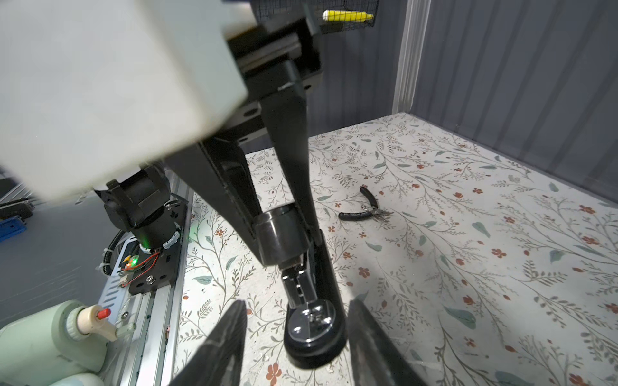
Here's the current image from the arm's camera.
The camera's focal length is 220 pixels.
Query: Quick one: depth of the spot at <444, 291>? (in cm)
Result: 28.9 centimeters.
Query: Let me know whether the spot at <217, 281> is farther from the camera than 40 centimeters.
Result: No.
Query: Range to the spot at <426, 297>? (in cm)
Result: 28.6 centimeters.
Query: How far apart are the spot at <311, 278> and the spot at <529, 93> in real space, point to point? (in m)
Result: 0.642 meters.
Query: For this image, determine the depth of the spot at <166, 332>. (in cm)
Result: 29.9 centimeters.
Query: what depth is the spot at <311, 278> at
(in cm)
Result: 11.4 centimeters.
